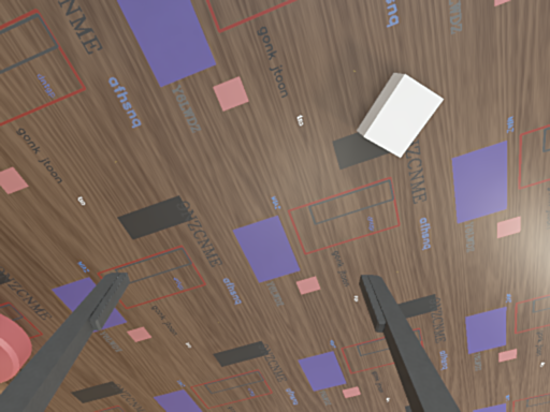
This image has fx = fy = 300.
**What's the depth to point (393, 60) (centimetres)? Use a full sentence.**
The estimated depth of point (393, 60) from the camera is 18.6cm.

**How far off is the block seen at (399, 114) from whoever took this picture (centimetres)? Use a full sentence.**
The photo places the block seen at (399, 114) at a depth of 18.4cm.

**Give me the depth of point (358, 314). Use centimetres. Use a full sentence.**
Seen from the camera, point (358, 314) lies at a depth of 28.7cm.

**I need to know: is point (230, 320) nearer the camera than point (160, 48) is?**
No.

